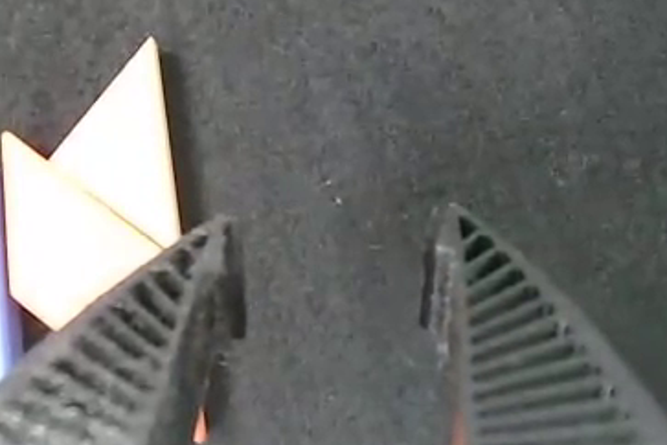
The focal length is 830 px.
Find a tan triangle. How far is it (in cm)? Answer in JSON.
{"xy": [68, 247], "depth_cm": 17.1}
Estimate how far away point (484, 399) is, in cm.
9.3
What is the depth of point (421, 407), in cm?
16.7
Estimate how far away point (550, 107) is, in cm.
18.0
